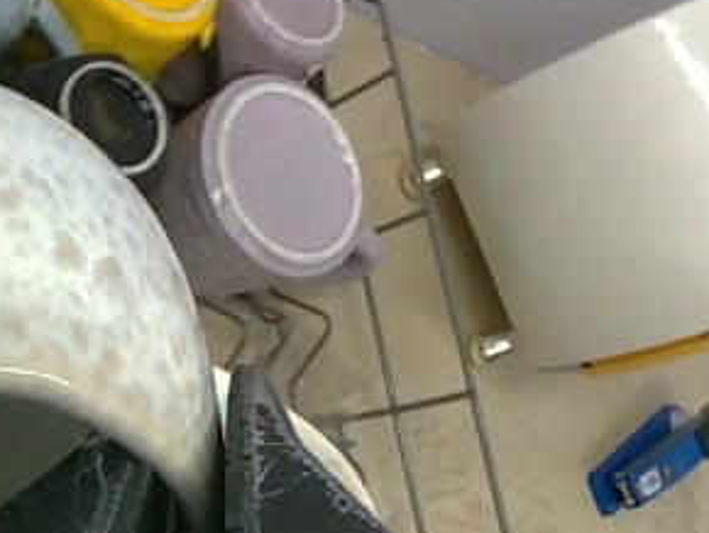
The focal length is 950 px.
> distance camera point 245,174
Approximately 0.438 m.
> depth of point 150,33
Approximately 0.422 m.
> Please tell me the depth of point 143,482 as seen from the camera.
Approximately 0.098 m.
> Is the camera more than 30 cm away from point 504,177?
Yes.
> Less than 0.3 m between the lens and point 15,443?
Yes.
